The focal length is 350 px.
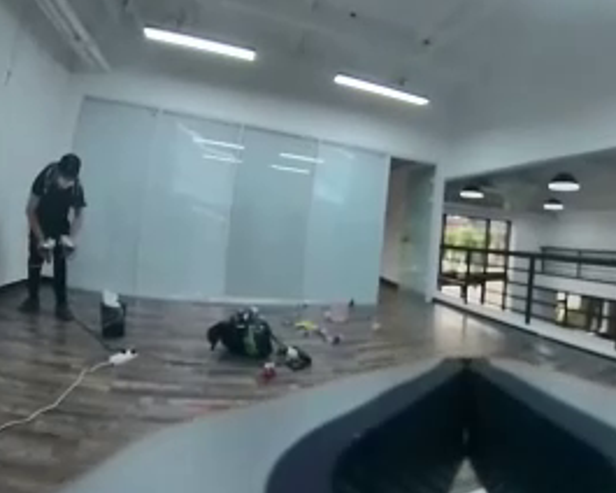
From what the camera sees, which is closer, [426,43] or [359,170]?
[426,43]

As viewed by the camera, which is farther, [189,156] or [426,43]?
[189,156]

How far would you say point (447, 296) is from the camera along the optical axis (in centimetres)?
488.7

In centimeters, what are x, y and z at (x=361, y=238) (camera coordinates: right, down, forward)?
(69.8, -10.3, 476.5)

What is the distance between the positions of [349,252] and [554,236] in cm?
341.9

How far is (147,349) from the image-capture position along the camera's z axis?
9.167ft

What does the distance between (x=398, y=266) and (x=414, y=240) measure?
624 millimetres

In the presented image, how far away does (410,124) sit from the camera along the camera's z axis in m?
4.75

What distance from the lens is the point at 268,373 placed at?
2.56 m

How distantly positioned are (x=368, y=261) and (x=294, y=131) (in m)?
1.97

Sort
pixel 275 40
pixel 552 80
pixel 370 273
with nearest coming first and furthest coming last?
pixel 552 80 → pixel 275 40 → pixel 370 273

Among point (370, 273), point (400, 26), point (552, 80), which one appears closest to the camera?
point (552, 80)

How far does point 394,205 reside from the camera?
19.321 ft

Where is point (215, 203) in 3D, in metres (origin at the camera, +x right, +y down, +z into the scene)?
(-1.110, -0.490, 4.409)

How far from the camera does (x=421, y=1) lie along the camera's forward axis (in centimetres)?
293.2

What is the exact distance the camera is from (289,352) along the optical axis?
2796 mm

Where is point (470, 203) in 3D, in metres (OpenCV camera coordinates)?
(2.496, -0.652, 5.074)

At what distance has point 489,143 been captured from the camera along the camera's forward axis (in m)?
3.97

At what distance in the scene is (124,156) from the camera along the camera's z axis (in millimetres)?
4159

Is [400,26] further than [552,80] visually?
Yes

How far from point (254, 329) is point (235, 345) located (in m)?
0.20

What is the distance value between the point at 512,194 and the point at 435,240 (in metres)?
1.57

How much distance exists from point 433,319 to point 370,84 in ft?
9.17
